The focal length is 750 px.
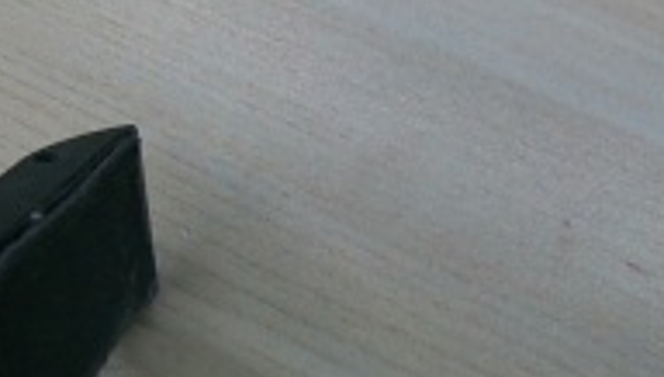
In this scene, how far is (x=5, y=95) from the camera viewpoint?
11.9 centimetres

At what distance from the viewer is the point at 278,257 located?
0.342 feet

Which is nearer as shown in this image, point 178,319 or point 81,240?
point 81,240

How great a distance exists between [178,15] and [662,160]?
0.252 ft

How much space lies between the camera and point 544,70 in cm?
10.9

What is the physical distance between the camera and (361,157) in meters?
0.108

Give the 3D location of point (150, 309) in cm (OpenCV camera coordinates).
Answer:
(-2.3, 1.5, 10.4)

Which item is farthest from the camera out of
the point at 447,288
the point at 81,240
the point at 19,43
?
the point at 19,43

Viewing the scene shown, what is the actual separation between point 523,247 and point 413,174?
0.72 inches

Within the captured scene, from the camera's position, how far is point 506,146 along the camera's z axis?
105 millimetres

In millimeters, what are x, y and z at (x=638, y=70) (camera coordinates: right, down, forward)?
(46, -18, 107)

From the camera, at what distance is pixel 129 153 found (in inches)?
3.27

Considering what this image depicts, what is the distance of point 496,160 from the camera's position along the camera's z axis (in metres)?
0.105

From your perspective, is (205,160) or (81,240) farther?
(205,160)

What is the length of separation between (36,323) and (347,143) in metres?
0.051

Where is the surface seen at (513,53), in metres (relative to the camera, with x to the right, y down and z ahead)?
(0.028, -0.021, 0.111)

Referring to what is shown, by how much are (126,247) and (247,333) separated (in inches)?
0.95

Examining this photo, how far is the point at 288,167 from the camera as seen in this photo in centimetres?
10.9

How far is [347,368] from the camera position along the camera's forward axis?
0.098 metres

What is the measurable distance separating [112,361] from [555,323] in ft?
0.185

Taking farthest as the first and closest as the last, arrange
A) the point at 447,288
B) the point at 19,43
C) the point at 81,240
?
the point at 19,43 > the point at 447,288 > the point at 81,240

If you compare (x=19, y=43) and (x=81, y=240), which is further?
(x=19, y=43)
